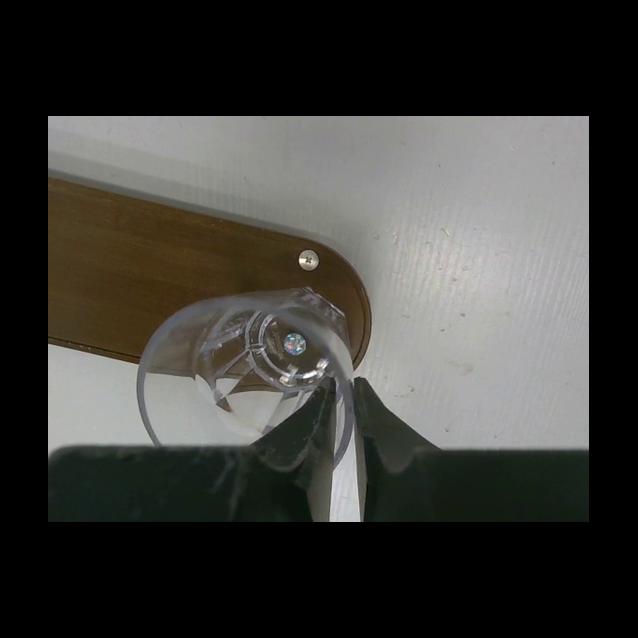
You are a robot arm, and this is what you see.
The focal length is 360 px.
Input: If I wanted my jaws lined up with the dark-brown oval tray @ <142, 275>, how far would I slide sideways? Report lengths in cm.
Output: left: 12.1 centimeters
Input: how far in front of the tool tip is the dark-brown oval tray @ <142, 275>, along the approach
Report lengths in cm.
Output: about 8.5 centimeters
